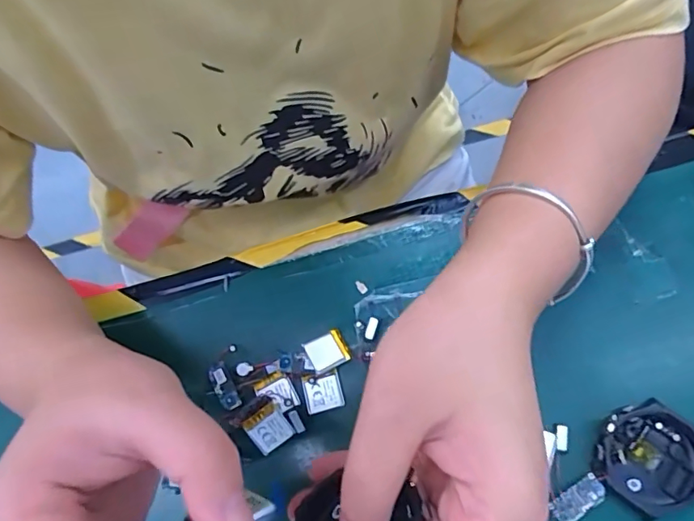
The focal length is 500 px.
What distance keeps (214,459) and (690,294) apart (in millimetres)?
270

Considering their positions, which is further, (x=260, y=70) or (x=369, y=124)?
(x=369, y=124)

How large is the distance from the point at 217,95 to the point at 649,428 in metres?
0.293

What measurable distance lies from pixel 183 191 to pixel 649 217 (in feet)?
0.938

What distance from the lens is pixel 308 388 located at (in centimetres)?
28.7

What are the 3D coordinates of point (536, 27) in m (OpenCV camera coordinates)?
(0.103, -0.126, 0.271)

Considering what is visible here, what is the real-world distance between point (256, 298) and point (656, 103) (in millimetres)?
249

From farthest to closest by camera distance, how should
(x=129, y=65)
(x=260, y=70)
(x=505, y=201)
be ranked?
(x=260, y=70)
(x=129, y=65)
(x=505, y=201)

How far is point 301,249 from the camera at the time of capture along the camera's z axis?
1.057ft

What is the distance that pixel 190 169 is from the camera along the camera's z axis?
0.975 ft

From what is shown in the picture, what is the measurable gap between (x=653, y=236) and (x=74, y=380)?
1.014ft

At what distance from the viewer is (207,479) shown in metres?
0.149

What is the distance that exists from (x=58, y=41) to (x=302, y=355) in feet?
0.652

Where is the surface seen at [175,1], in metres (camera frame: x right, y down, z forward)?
(-0.081, -0.123, 0.237)

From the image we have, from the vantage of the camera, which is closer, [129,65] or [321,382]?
[129,65]

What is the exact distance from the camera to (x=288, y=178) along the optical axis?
1.105 feet

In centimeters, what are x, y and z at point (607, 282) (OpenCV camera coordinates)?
(15.2, 1.3, 29.2)

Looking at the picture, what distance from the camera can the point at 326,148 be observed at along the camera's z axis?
1.071 ft

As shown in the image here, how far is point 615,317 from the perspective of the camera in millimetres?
286

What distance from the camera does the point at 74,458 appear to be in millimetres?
150

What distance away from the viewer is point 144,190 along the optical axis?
0.326m

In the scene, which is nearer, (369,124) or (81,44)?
(81,44)

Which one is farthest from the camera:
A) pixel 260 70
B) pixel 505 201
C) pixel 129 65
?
pixel 260 70
